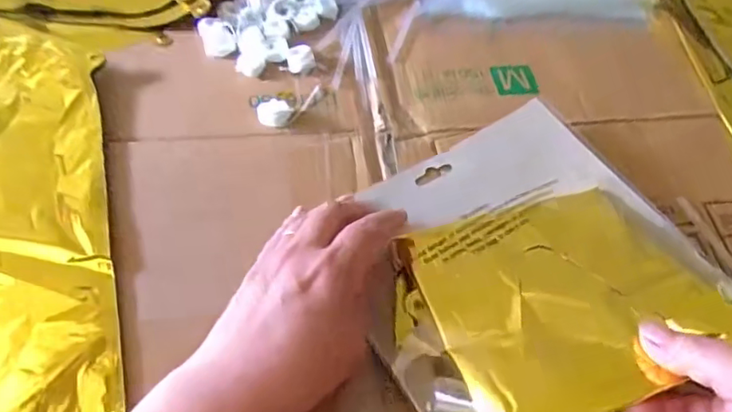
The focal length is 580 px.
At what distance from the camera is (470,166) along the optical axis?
395mm

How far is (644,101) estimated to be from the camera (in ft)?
1.45

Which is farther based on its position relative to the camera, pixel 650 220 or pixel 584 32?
pixel 584 32

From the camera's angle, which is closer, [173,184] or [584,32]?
[173,184]

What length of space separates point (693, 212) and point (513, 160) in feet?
0.40

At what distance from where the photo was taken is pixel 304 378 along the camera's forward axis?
265 millimetres

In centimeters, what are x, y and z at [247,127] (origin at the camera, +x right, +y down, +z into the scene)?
(-8.4, -5.6, 41.1)

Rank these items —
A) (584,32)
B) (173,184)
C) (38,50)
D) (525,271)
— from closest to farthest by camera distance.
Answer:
(525,271) < (173,184) < (38,50) < (584,32)

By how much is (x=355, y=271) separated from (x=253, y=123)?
171 millimetres

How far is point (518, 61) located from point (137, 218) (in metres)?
0.31

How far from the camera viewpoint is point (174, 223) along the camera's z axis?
0.37m

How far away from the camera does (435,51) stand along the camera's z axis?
18.46 inches

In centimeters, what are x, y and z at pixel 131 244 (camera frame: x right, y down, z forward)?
(-14.3, 2.4, 35.3)

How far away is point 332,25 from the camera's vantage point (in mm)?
484

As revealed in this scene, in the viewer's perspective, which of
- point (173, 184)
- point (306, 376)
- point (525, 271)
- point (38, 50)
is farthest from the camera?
point (38, 50)

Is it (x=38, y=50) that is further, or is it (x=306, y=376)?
(x=38, y=50)

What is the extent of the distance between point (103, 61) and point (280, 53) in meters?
0.13

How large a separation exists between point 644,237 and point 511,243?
0.07 metres

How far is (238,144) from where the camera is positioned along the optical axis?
0.40 metres

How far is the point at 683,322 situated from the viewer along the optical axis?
0.28 m

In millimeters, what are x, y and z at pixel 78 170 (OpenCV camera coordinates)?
(-186, -23, 373)

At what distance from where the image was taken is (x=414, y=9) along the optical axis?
0.49m

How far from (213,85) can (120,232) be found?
13.7 cm
